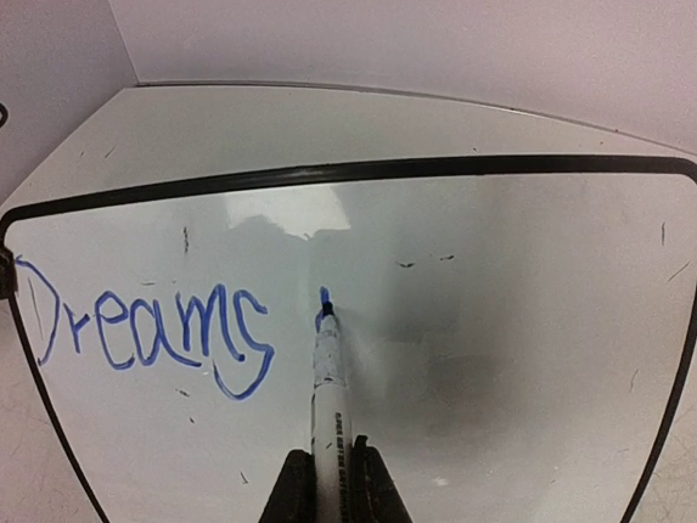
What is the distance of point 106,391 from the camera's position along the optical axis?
6.18 inches

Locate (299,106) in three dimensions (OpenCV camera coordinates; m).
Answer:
(-0.065, -0.209, 0.538)

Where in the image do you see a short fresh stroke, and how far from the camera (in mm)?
(324,296), 144 mm

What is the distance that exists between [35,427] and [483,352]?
357 millimetres

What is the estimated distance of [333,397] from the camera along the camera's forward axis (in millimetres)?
105

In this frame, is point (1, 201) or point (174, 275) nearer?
point (174, 275)

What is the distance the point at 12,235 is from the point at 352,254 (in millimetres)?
149

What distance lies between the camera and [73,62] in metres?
0.58

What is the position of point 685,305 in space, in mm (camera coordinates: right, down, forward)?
(133, 18, 128)

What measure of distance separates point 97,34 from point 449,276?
31.89 inches

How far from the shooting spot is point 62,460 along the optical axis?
253 millimetres

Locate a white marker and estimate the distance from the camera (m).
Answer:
(330,389), 0.108 m

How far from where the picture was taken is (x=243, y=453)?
6.49 inches

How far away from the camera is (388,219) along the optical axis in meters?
0.14

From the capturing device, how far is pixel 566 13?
39.7cm

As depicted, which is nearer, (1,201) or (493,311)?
(493,311)

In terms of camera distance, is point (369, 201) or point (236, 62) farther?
point (236, 62)

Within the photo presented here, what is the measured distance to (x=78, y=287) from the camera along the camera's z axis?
14.4cm

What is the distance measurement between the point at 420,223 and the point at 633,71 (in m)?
0.49
